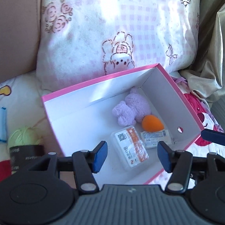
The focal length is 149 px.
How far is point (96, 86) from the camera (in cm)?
28.3
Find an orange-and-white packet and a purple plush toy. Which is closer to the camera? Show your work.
Orange-and-white packet: pixel (131, 148), depth ≈ 30.6 cm
Purple plush toy: pixel (131, 110), depth ≈ 34.7 cm
Comparison: 30.6 < 34.7
Answer: orange-and-white packet
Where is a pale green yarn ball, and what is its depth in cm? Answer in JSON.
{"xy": [24, 134], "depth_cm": 20.0}
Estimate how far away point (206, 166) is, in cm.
8.0
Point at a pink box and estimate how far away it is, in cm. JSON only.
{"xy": [100, 79], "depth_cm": 27.0}
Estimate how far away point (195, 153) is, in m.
0.397
